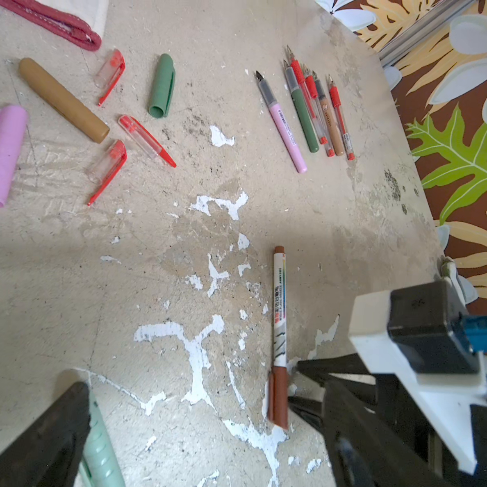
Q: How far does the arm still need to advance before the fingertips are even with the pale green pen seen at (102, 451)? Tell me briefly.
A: 0.7 inches more.
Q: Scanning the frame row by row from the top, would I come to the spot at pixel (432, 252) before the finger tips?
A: Yes.
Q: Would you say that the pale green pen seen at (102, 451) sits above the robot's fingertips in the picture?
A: No.
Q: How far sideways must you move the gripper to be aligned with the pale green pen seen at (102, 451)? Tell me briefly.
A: Around 2.1 inches to the left.
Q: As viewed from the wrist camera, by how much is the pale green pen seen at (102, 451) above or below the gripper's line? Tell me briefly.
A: 2.5 inches down relative to the gripper axis.
